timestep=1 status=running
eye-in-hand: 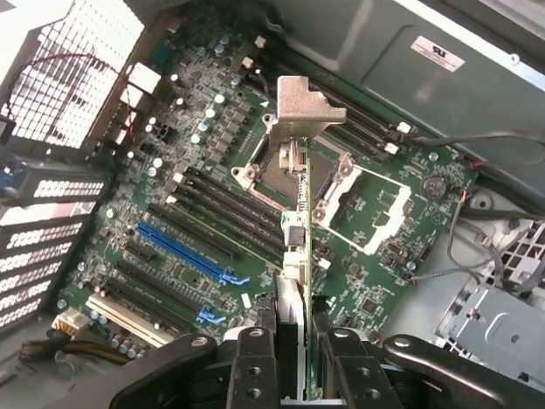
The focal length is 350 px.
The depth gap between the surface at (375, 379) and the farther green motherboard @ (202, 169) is 235 mm.
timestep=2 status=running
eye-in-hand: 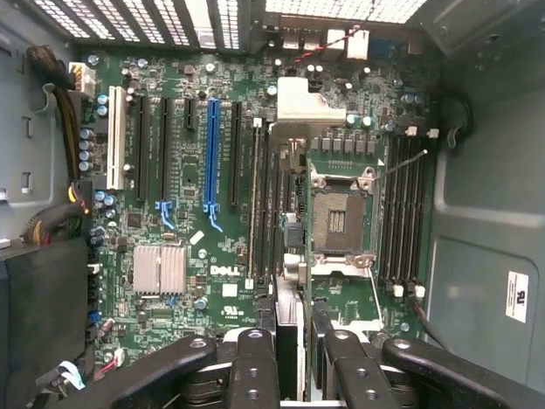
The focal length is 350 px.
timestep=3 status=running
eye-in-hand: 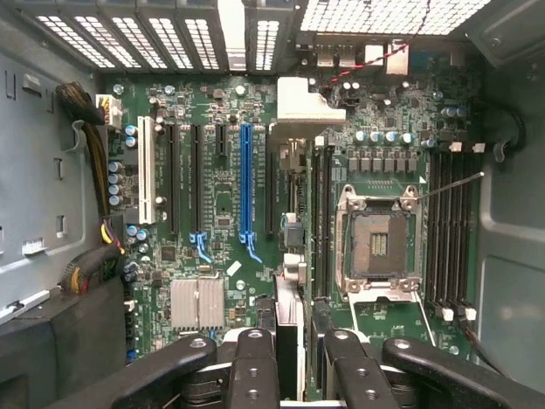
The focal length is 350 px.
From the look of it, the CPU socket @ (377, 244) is 300 mm from the camera.
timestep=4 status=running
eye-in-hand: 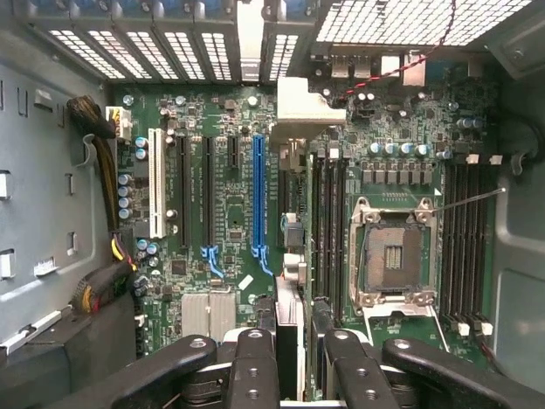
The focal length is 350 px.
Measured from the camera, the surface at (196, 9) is 171 mm away.
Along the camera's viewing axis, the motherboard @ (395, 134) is 290 mm out.
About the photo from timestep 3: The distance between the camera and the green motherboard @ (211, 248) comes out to 293 mm.
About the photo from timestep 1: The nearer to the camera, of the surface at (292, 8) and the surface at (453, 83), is the surface at (453, 83).
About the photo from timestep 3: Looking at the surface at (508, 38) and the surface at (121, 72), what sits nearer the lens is the surface at (508, 38).
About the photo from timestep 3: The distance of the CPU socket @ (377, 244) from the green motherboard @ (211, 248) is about 144 mm.
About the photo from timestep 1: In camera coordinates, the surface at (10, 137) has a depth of 207 mm.
